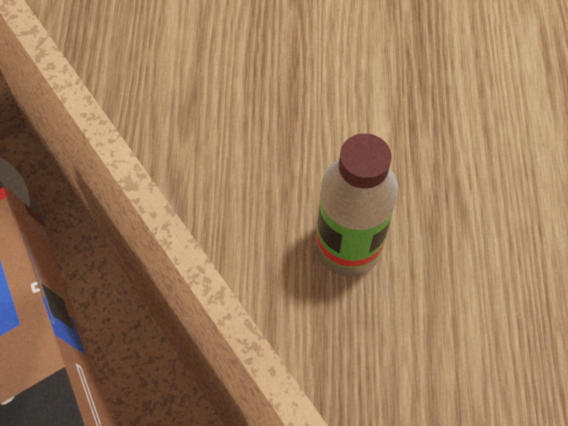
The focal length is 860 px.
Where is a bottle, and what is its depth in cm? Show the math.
Position in the image: (356, 206)
Endpoints: (320, 195), (392, 214)
Apparent size = sqrt((392 - 320)**2 + (214 - 195)**2) = 74 px
Actual size ~ 4.5 cm
Depth = focal length * actual size / apparent size = 860 * 4.5 / 74 = 52.3 cm
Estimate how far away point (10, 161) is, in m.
0.634
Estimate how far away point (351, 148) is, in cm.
50.1
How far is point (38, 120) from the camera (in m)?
0.543
